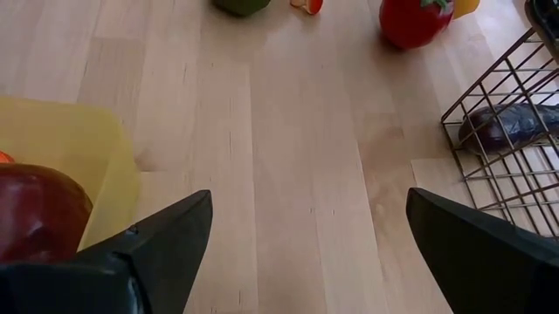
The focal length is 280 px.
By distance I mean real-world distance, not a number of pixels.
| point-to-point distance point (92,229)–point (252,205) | 11 cm |
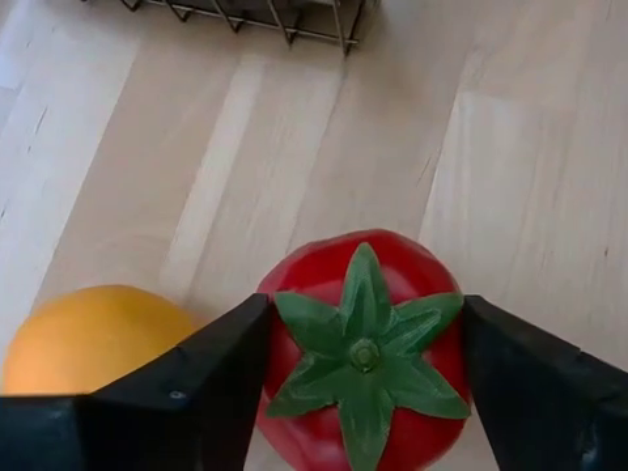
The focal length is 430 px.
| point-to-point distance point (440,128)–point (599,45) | 7 cm |
